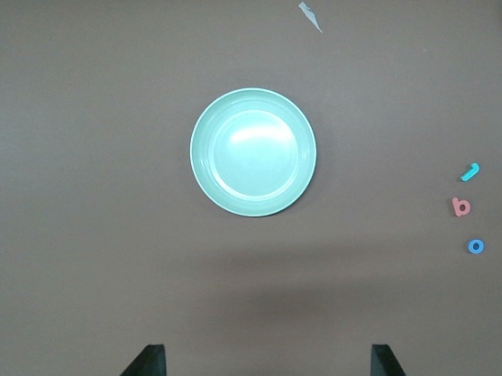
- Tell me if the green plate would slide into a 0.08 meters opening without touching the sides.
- no
